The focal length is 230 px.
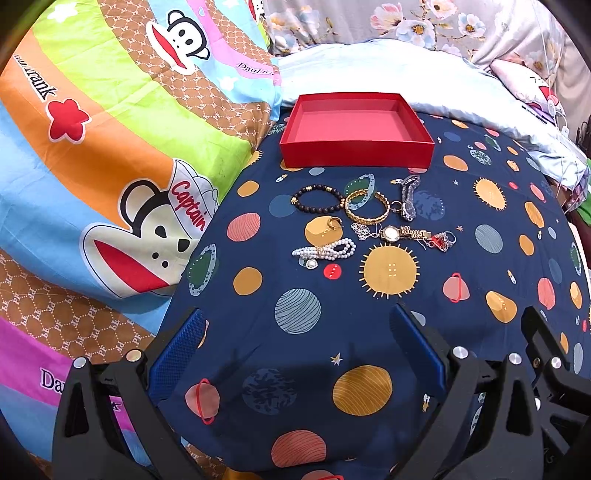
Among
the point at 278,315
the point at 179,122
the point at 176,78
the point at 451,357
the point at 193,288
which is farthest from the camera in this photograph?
the point at 176,78

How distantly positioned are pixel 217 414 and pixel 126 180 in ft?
0.936

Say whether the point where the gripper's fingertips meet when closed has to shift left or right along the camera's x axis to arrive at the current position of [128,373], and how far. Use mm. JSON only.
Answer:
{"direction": "left", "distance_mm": 56}

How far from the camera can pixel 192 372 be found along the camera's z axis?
0.646 ft

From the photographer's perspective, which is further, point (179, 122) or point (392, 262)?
point (179, 122)

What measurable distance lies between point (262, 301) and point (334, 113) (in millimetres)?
452

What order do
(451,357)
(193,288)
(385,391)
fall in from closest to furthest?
(451,357) < (385,391) < (193,288)

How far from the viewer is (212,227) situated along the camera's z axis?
318mm

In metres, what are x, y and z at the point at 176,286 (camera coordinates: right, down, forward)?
(-0.161, 0.063, 0.273)

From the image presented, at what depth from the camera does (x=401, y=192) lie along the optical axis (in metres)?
0.296

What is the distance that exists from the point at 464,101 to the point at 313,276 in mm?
648

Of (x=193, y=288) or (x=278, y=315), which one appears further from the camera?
(x=193, y=288)

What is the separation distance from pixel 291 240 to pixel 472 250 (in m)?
0.236

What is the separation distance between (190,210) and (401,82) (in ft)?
2.114

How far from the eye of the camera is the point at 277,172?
0.367 meters

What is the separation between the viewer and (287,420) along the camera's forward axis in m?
0.161

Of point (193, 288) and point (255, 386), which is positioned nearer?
point (255, 386)

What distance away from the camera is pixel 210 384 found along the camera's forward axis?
188 mm

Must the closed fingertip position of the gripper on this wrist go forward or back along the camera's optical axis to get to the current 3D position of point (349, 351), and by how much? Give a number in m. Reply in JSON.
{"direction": "forward", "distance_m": 0.063}

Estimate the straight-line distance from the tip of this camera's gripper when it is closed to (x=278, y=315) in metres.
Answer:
0.106

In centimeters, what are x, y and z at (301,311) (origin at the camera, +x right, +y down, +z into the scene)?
(0.6, 7.3, 22.6)

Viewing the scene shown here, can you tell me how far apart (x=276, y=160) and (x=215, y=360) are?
1.081 ft

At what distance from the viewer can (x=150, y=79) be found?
26.8 centimetres

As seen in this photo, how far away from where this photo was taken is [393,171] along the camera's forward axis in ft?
1.054

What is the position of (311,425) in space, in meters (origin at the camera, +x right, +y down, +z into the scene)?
(0.015, 0.168, 0.155)

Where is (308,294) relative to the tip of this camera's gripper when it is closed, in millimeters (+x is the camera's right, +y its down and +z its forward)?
(14, 22, 105)

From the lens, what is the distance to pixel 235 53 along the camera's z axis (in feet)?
1.677
